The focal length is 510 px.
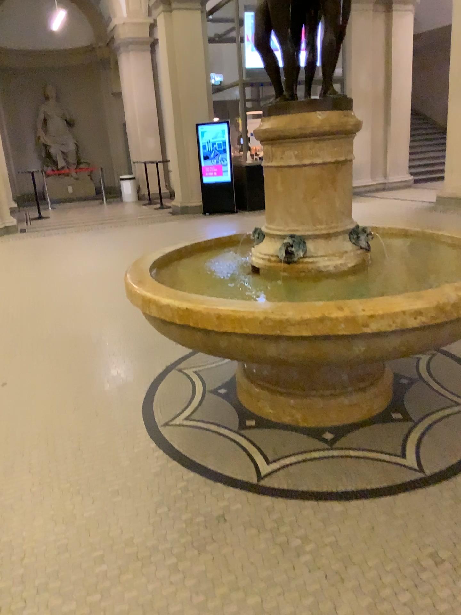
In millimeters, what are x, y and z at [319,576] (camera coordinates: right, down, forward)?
(299, 915, 1691)

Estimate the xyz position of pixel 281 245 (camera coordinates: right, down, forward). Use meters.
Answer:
(0.26, -0.28, 2.57)

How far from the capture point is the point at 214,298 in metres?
2.10

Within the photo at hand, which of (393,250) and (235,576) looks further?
(393,250)

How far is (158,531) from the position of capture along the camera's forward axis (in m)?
1.94

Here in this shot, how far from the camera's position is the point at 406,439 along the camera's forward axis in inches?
94.0

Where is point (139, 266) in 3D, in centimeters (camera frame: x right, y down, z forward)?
(-47, -18, 268)

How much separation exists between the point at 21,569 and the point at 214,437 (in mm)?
1022

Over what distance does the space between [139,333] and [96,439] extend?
1.45 m

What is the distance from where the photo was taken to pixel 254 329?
6.26 feet

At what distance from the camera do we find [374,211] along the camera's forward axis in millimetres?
4035

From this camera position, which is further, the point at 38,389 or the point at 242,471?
the point at 38,389

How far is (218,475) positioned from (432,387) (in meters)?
1.25

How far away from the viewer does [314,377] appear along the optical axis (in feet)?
8.65

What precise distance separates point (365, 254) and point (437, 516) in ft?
4.09

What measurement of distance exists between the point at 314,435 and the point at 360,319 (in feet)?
2.89

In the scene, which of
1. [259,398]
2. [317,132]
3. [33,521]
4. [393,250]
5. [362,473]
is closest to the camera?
[33,521]

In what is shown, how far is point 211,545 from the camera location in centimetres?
185

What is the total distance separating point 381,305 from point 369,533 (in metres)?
0.83

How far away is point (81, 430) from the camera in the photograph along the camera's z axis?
2709mm

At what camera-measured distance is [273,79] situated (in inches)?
97.5

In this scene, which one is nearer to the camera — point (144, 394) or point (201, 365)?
point (144, 394)

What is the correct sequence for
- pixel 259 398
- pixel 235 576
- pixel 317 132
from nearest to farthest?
pixel 235 576 < pixel 317 132 < pixel 259 398
